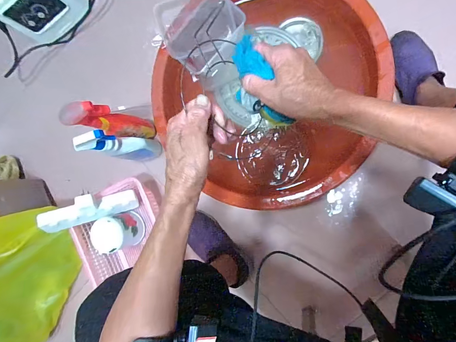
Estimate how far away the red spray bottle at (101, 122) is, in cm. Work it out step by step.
Endpoints: (61, 109), (156, 132)
Physical span ≈ 23.7 cm
Span in pixels = √((156 − 61)² + (132 − 109)²) = 98 px
Focal length ≈ 260 px
Depth = focal length × physical span / span in pixels = 260 × 23.7 / 98 = 62.9 cm
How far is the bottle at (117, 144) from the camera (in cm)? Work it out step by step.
Endpoints: (73, 138), (162, 153)
Physical span ≈ 22.9 cm
Span in pixels = √((162 − 73)² + (153 − 138)²) = 90 px
Depth = focal length × physical span / span in pixels = 260 × 22.9 / 90 = 66.2 cm
